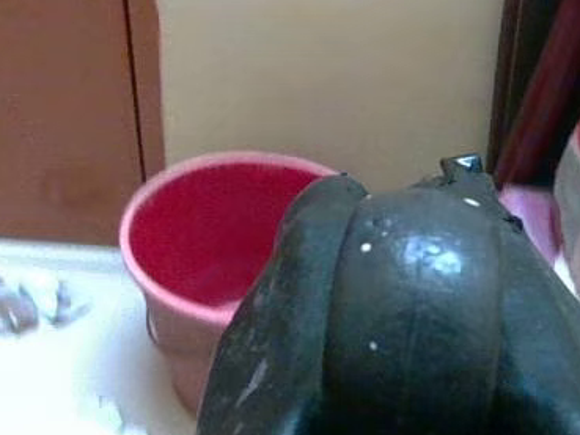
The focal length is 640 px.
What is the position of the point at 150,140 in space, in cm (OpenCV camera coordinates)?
(-19.6, -11.1, 92.2)

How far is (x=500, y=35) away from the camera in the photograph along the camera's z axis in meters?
0.740

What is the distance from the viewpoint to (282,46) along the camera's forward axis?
0.802 metres

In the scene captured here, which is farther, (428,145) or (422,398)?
(428,145)

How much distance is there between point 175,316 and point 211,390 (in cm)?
64.3

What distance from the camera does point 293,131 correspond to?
35.21 inches

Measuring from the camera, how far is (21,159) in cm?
96.3

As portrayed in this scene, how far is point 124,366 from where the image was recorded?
0.945 meters

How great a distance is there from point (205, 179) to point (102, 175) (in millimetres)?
202

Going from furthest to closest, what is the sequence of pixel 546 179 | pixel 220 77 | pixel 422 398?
pixel 220 77 > pixel 546 179 > pixel 422 398

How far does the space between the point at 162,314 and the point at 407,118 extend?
41.0 cm

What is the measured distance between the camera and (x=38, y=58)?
2.773ft

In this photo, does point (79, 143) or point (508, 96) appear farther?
point (79, 143)

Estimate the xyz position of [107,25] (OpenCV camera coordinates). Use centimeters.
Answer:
(-22.7, -24.1, 80.5)

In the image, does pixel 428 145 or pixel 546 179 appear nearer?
pixel 546 179

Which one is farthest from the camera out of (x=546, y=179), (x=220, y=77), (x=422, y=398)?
(x=220, y=77)

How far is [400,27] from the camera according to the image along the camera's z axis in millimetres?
767

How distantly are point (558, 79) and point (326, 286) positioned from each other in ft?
2.212

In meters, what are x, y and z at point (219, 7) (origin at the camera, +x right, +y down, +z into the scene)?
(-0.086, -0.258, 0.773)

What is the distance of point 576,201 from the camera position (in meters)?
0.621

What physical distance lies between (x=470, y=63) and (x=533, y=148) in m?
0.148

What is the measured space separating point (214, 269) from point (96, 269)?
225 mm

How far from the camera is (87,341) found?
97.0 centimetres
